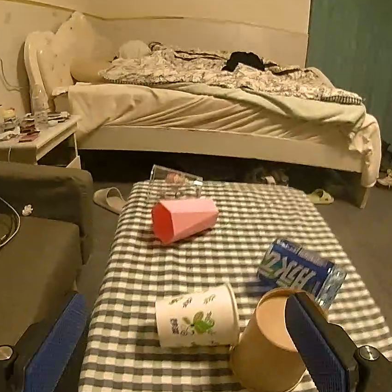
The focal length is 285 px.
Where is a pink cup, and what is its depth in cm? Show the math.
Location: (184, 220)
Edge pixels: (152, 222), (216, 219)
Span in pixels = sqrt((216 - 152)**2 + (222 - 219)**2) = 64 px
Physical span ~ 10.6 cm
Distance from the camera = focal length * physical span / span in pixels = 285 * 10.6 / 64 = 47.2 cm
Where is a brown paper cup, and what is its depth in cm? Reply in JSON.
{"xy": [267, 352], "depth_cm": 22.3}
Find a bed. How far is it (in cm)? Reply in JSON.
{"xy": [219, 109], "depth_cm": 141.3}
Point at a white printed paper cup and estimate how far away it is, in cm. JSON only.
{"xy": [198, 315], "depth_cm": 27.0}
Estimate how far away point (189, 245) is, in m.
0.454
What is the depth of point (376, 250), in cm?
128.7
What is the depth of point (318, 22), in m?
2.255
